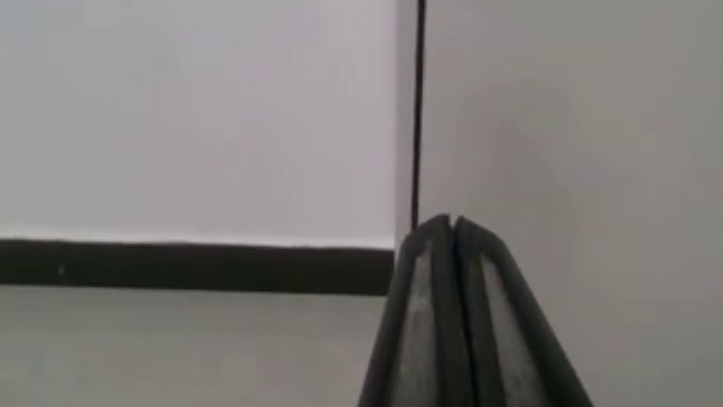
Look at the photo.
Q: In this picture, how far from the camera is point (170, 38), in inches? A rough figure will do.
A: 23 inches
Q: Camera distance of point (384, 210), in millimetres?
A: 682 millimetres
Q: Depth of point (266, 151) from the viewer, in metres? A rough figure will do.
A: 0.65 metres
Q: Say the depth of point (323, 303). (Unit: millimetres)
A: 738 millimetres
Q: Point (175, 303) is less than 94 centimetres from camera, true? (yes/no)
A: yes
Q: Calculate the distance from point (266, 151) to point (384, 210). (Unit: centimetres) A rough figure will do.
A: 12 centimetres
